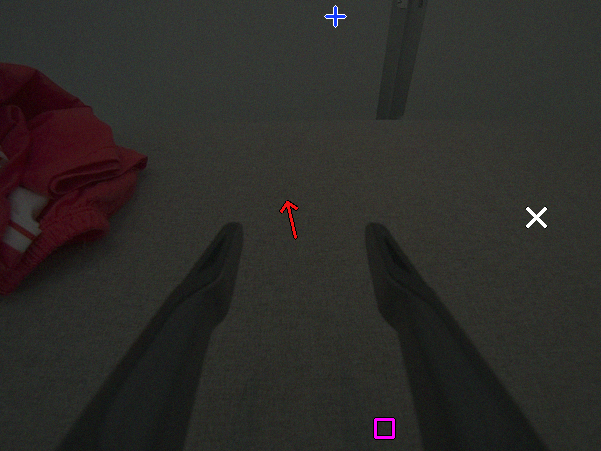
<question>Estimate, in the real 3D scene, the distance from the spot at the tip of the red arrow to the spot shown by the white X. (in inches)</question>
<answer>8 in.</answer>
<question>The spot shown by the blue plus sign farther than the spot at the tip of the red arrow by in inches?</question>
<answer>12 in.</answer>
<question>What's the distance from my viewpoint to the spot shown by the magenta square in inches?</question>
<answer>6 in.</answer>
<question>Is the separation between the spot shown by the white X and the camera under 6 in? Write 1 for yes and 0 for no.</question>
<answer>0</answer>
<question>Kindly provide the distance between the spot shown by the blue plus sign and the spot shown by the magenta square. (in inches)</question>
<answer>26 in.</answer>
